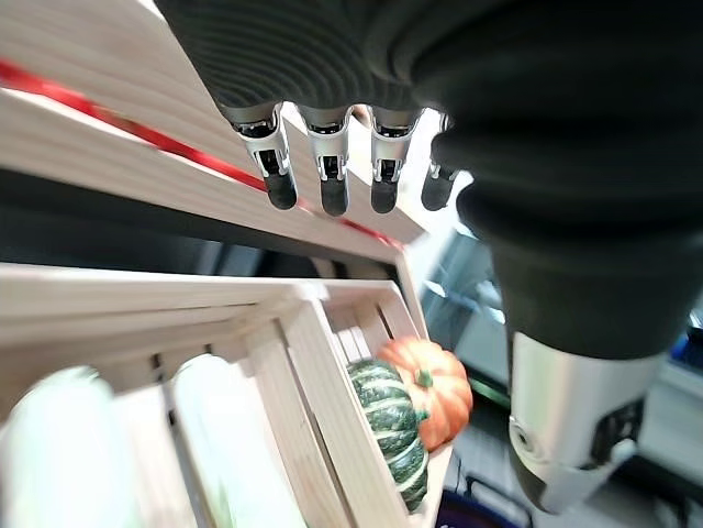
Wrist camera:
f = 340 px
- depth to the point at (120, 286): 27 cm
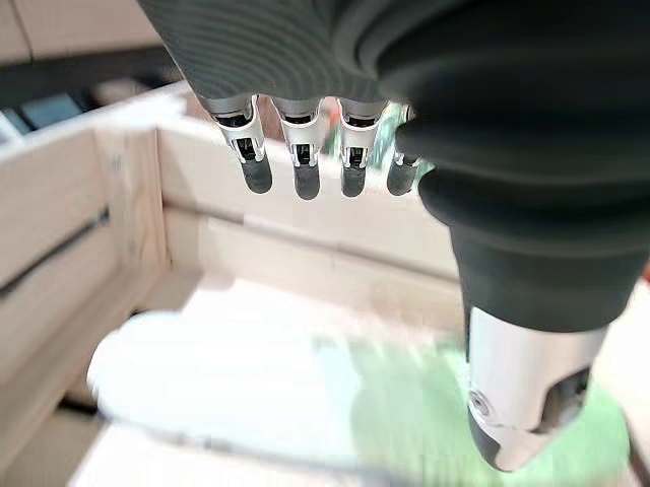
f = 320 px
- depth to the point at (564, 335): 7 cm
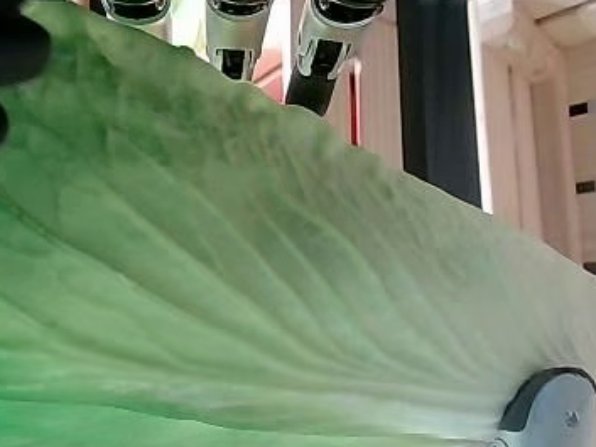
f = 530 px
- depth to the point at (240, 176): 10 cm
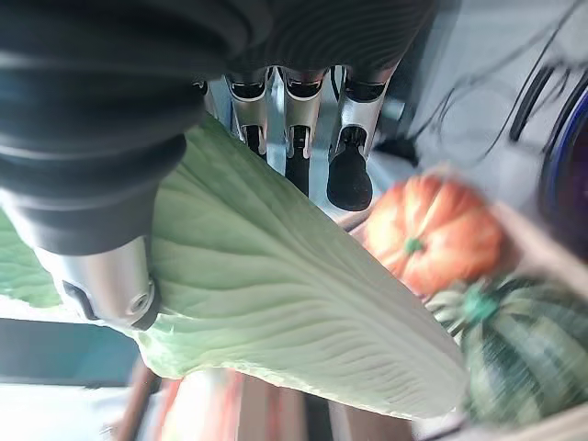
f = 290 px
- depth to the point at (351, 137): 14 cm
